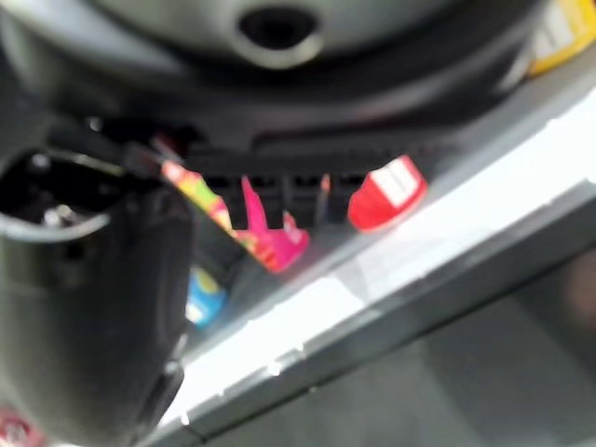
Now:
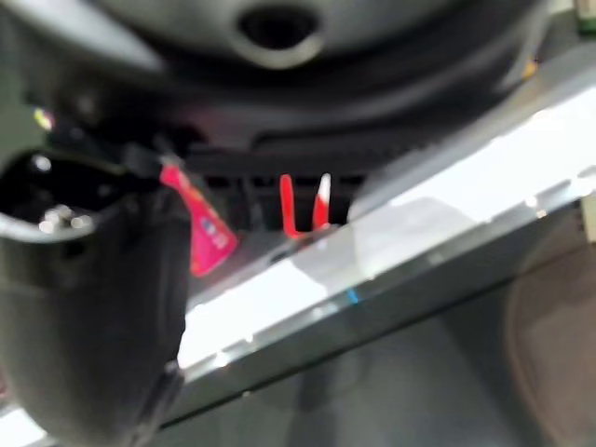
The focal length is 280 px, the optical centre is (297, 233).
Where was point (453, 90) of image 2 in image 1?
on the gripper
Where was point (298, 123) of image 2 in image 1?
on the gripper
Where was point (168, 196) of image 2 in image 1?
on the gripper
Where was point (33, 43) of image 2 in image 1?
on the gripper
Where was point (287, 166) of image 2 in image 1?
on the gripper
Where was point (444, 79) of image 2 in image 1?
on the gripper
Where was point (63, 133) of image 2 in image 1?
on the gripper
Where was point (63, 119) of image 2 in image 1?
on the gripper
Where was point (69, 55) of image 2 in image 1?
on the gripper
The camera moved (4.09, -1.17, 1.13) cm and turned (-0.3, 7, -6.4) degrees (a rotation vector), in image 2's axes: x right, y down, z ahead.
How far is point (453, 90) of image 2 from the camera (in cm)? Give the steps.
Match in image 1: it moves with the camera, so can't triangulate
Depth by eye ≈ 4.8 cm
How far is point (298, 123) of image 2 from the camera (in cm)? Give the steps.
Match in image 1: it moves with the camera, so can't triangulate
Depth by eye ≈ 5.2 cm
